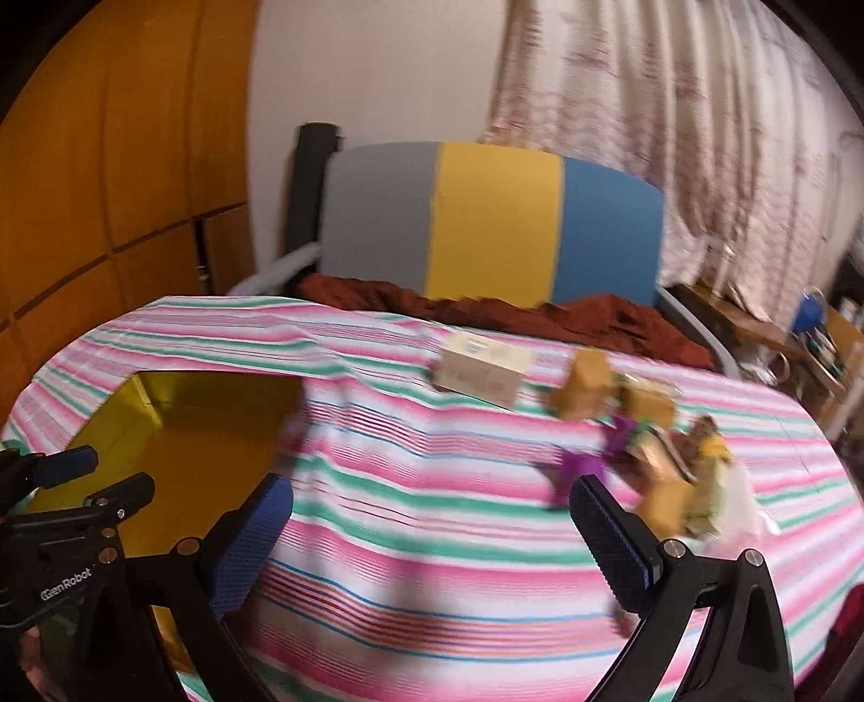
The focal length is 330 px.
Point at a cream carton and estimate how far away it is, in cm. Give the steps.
Position in the image: (480, 372)
Edges: (440, 354), (523, 380)
Apparent size = √((523 − 440)² + (380 − 354)²) = 87 px
Actual size ≈ 9.2 cm
Depth = focal length × actual size / apparent size = 330 × 9.2 / 87 = 34.9 cm
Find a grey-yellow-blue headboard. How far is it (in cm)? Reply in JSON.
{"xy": [491, 215], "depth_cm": 87.6}
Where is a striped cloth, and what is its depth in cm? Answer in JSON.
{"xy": [432, 486], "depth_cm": 26.9}
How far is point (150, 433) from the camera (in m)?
0.286
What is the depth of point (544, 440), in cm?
32.0
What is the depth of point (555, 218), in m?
0.848
